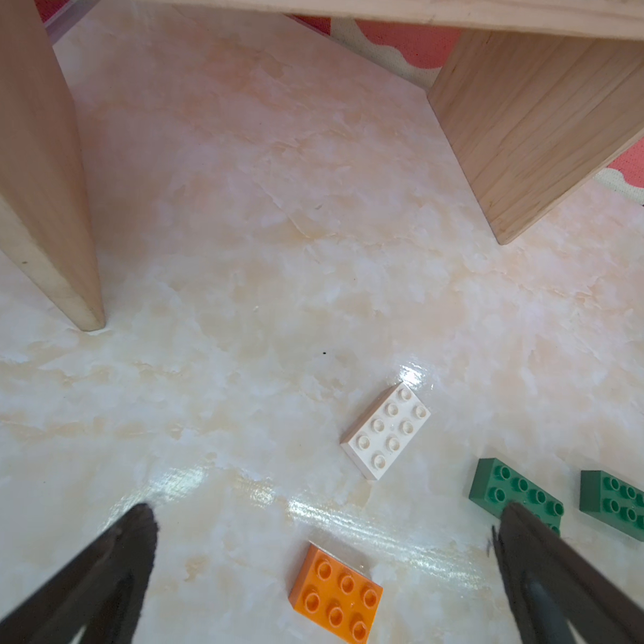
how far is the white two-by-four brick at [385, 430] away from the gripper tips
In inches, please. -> 6.7 inches.
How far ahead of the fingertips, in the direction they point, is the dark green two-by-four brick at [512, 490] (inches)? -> 4.9 inches.
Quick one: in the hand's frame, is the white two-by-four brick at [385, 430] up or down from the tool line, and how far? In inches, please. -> Down by 3.9 inches.
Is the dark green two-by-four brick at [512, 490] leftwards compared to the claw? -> No.
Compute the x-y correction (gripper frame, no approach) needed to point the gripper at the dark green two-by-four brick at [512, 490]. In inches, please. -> Right by 5.4 inches, down by 5.7 inches.
